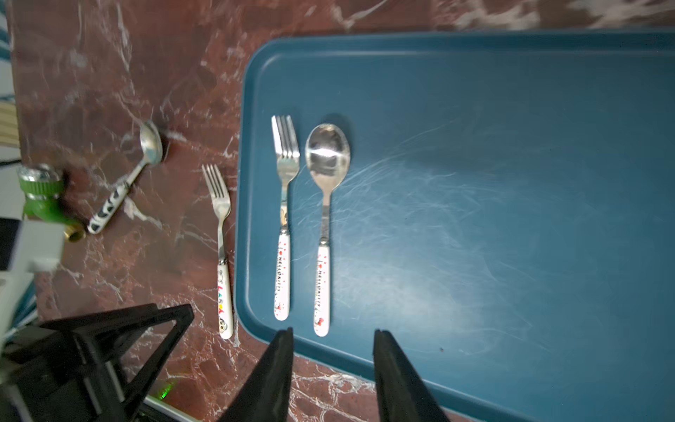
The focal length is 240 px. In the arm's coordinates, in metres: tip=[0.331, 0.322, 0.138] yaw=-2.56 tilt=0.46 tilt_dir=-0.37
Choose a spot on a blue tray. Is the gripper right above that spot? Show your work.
Blue tray: pixel (502, 235)
Where the gripper would land: (370, 258)
Gap right in the picture ~ 0.097 m
Gap up in the picture ~ 0.024 m
Picture right, in the arm's axes = (cos(yaw), sin(yaw)) = (cos(-2.56), sin(-2.56)) = (-0.836, -0.549)
Picture up, in the arm's axes = (-sin(yaw), cos(yaw)) = (0.549, -0.836)
Move = gap right * picture right + gap up * picture up = 0.097 * (-0.836, -0.549) + 0.024 * (0.549, -0.836) = (-0.068, -0.073) m
Goal = tip + move = (0.331, 0.322) + (-0.068, -0.073) = (0.263, 0.249) m
Length of the move = sqrt((-0.068)**2 + (-0.073)**2) = 0.100 m
Lined up (within 0.02 m)? 0.100 >= 0.02, so no
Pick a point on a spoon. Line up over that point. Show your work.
Spoon: pixel (327, 150)
Where the gripper would land: (370, 258)
Gap right in the picture ~ -0.033 m
Gap up in the picture ~ 0.084 m
Picture right, in the arm's axes = (cos(yaw), sin(yaw)) = (cos(-2.56), sin(-2.56)) = (-0.836, -0.549)
Picture up, in the arm's axes = (-sin(yaw), cos(yaw)) = (0.549, -0.836)
Move = gap right * picture right + gap up * picture up = -0.033 * (-0.836, -0.549) + 0.084 * (0.549, -0.836) = (0.074, -0.052) m
Goal = tip + move = (0.331, 0.322) + (0.074, -0.052) = (0.405, 0.270) m
Length of the move = sqrt(0.074**2 + (-0.052)**2) = 0.090 m
Lined up before the move (within 0.02 m)? 0.090 >= 0.02, so no
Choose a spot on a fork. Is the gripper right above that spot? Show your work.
Fork: pixel (219, 192)
Where the gripper would land: (370, 258)
Gap right in the picture ~ -0.161 m
Gap up in the picture ~ 0.051 m
Picture right, in the arm's axes = (cos(yaw), sin(yaw)) = (cos(-2.56), sin(-2.56)) = (-0.836, -0.549)
Picture up, in the arm's axes = (-sin(yaw), cos(yaw)) = (0.549, -0.836)
Move = gap right * picture right + gap up * picture up = -0.161 * (-0.836, -0.549) + 0.051 * (0.549, -0.836) = (0.163, 0.046) m
Goal = tip + move = (0.331, 0.322) + (0.163, 0.046) = (0.494, 0.368) m
Length of the move = sqrt(0.163**2 + 0.046**2) = 0.169 m
Lined up (within 0.02 m)? 0.169 >= 0.02, so no
